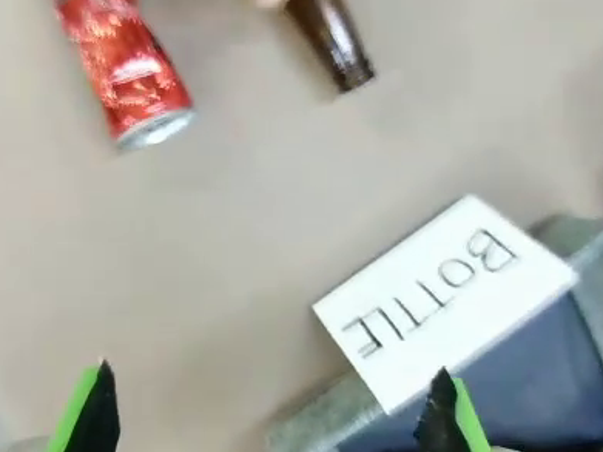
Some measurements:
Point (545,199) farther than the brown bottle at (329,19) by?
2.8 inches
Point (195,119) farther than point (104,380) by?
8.4 inches
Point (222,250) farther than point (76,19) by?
2.3 inches
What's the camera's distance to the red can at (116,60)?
11.4 inches
